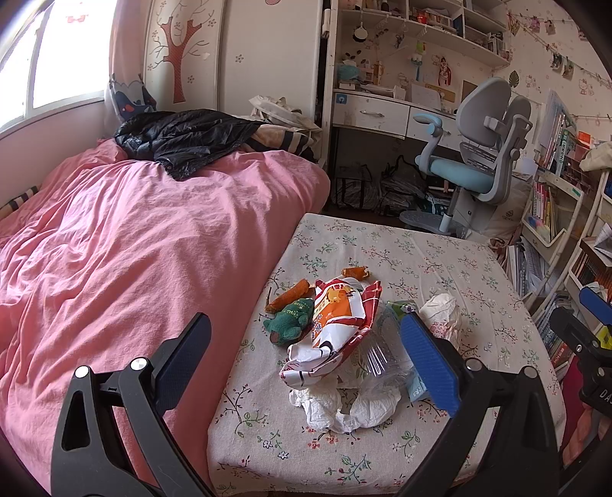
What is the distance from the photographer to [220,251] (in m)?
0.333

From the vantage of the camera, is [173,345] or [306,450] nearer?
[173,345]

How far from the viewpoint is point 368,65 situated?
123.3cm

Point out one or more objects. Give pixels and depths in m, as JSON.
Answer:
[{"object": "black jacket", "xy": [184, 142], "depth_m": 0.711}, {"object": "bed", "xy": [134, 249], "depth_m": 0.282}]

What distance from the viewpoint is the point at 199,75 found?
39.99 inches

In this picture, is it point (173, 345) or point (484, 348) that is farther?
point (484, 348)

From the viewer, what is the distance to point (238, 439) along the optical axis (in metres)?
0.161

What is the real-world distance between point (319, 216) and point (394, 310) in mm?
321

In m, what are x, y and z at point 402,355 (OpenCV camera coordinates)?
(0.104, 0.114, 0.217)

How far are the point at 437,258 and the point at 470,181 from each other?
52.3 cm

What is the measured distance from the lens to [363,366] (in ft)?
0.681

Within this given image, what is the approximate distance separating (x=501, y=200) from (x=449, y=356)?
0.940 metres

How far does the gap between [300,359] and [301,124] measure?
1043 millimetres

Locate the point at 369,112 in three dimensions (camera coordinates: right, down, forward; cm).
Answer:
(34.7, -73.1, 107.8)

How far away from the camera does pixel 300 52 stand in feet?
3.011

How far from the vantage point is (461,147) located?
0.697 m

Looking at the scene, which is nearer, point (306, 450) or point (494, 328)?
point (306, 450)

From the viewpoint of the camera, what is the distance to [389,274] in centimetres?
39.3
